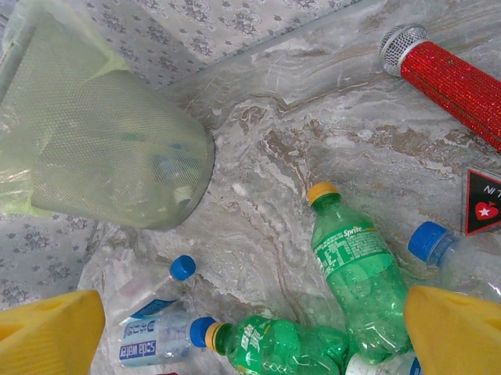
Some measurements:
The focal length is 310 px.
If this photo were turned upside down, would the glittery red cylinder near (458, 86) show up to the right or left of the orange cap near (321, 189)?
Left
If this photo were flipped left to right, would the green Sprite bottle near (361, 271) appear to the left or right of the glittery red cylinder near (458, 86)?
Right
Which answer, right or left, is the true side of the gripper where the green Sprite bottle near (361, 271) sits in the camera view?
Right
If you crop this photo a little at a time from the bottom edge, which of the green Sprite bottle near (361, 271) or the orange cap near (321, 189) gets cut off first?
The green Sprite bottle
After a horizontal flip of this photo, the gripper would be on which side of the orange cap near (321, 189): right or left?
Right
